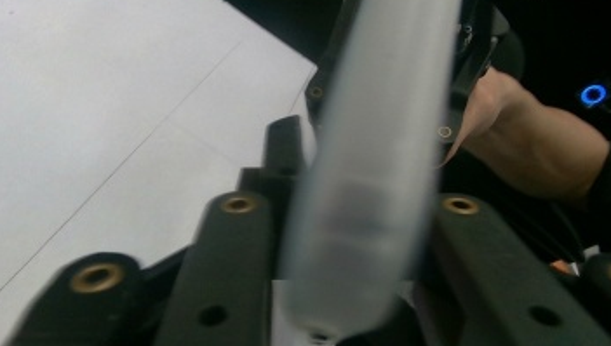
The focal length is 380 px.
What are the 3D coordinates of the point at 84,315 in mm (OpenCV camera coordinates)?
(-32, 21, 54)

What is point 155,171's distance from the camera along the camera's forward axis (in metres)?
0.284

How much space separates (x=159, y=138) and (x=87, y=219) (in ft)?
0.305

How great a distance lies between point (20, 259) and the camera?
20.2cm

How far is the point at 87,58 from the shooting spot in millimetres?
315

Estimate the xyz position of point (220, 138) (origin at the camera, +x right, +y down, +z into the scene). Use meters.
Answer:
(-0.077, -0.032, 0.344)

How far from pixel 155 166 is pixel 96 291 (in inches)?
9.59

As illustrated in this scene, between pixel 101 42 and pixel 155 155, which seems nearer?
pixel 155 155

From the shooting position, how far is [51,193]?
0.232 m

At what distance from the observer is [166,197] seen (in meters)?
0.276

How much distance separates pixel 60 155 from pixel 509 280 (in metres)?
0.275

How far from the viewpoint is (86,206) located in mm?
240

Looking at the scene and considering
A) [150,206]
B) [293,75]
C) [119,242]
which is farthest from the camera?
[293,75]

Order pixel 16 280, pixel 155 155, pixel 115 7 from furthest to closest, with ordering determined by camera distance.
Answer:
pixel 115 7
pixel 155 155
pixel 16 280

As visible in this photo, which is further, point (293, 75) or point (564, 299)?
point (293, 75)

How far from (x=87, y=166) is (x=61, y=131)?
0.107 ft

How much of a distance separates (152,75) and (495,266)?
34.4cm

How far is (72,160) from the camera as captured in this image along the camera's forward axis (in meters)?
0.252

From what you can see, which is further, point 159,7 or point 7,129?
point 159,7

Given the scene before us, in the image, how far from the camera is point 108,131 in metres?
0.283

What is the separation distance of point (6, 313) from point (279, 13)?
511 millimetres

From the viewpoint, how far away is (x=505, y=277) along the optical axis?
62 millimetres

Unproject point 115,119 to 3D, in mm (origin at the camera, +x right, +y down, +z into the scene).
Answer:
(-147, -42, 293)
